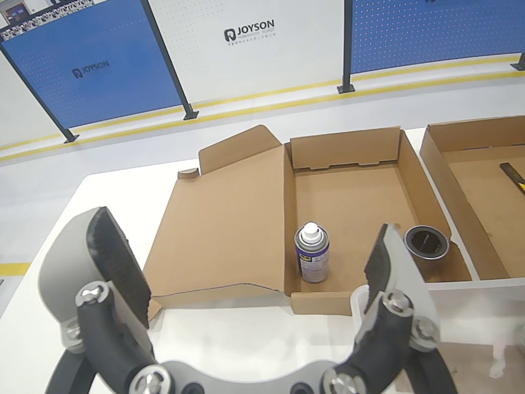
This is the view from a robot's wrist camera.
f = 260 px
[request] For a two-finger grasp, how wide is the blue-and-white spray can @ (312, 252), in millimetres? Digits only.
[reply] 40
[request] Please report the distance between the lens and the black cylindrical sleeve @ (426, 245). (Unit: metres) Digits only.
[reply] 0.331
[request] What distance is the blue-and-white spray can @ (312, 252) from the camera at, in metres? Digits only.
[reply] 0.325
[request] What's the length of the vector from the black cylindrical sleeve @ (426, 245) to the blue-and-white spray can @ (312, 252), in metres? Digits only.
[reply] 0.151
